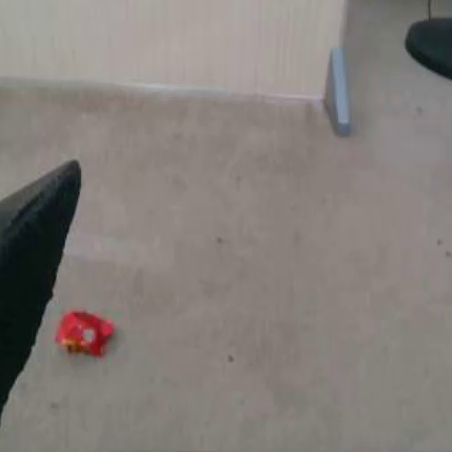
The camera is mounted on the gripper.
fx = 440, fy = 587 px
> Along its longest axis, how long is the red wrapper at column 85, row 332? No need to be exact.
7 centimetres
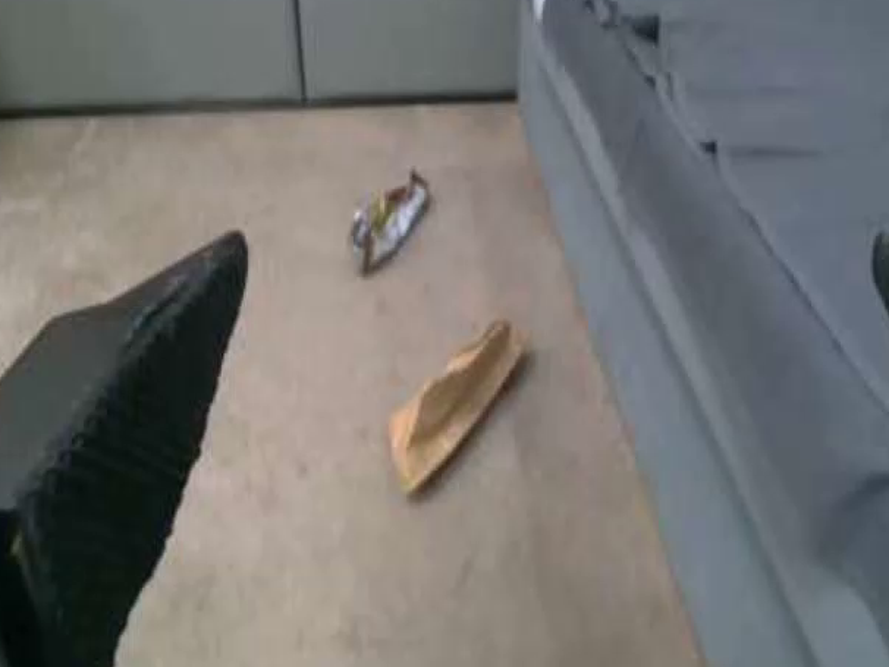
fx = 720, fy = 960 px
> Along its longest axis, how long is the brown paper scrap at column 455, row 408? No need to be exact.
20 centimetres
